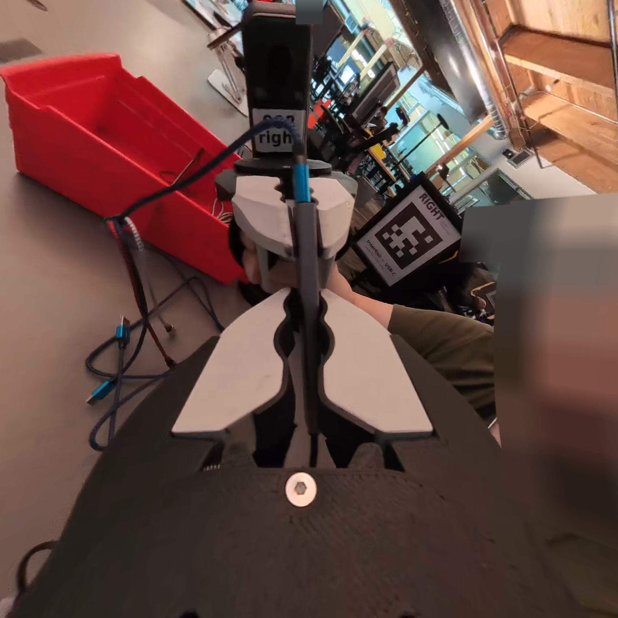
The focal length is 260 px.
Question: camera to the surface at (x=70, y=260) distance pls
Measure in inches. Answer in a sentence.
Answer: The estimated depth of the surface at (x=70, y=260) from the camera is 11.0 inches.

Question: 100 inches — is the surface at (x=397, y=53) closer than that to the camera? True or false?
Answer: False.

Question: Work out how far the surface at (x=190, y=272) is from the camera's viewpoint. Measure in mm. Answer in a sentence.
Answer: The surface at (x=190, y=272) is at a depth of 387 millimetres.

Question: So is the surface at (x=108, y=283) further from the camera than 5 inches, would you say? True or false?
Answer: True.

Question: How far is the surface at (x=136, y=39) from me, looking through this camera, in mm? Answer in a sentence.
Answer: The depth of the surface at (x=136, y=39) is 711 millimetres.

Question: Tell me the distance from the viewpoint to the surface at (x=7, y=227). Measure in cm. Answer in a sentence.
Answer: Relative to the camera, the surface at (x=7, y=227) sits at a depth of 25.7 centimetres.

